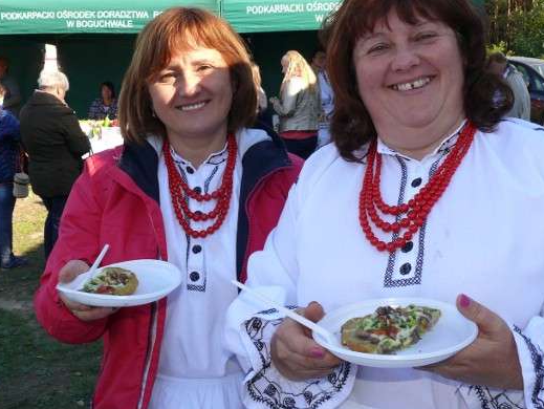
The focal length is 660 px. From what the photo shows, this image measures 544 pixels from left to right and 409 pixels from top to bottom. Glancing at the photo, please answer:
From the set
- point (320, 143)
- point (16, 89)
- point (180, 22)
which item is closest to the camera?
point (180, 22)

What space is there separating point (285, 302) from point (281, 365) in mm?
171

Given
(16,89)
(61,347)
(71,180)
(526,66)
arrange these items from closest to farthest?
(61,347)
(71,180)
(16,89)
(526,66)

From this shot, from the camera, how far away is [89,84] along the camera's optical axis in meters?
15.4

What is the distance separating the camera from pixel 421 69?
56.8 inches

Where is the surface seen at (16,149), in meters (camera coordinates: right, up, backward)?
(-2.37, 0.51, -6.15)

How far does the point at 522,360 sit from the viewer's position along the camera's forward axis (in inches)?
46.6

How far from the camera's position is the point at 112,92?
30.7ft

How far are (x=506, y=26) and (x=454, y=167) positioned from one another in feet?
119

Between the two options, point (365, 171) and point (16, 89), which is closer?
point (365, 171)

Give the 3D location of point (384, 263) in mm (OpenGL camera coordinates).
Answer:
(248, -131, -1451)

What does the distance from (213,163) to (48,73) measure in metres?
3.96

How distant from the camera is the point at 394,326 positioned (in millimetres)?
1260

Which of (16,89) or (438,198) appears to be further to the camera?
(16,89)

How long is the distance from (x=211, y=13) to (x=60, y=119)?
3.87 metres

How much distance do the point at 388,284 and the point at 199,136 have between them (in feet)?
2.60

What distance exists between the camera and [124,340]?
1825 mm

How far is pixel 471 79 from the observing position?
4.91 ft

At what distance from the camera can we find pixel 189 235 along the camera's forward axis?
191cm

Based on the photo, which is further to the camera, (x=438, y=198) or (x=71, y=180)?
(x=71, y=180)

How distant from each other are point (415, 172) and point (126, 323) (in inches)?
35.4

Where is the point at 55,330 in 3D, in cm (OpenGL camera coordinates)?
(-59, -34, -180)

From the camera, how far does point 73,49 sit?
49.6 ft
